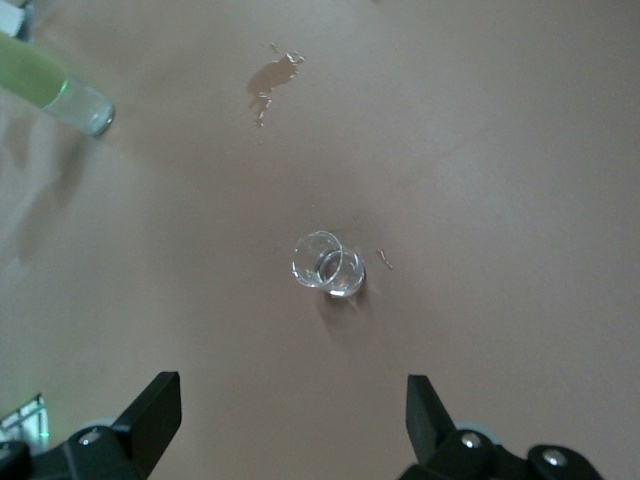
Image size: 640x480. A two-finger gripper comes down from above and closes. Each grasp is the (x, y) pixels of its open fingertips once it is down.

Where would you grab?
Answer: [[305, 305], [359, 234]]

